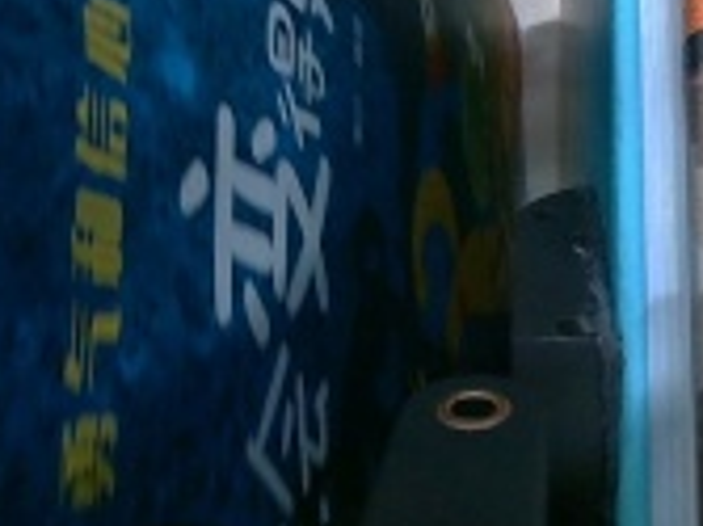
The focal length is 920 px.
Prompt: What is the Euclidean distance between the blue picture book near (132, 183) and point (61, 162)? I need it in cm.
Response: 1.0 centimetres.

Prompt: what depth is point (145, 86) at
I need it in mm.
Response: 95 millimetres.

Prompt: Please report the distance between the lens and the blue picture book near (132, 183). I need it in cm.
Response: 9.3 centimetres.

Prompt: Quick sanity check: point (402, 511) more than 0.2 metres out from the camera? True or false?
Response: False.

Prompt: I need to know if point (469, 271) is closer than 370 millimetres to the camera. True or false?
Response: True.

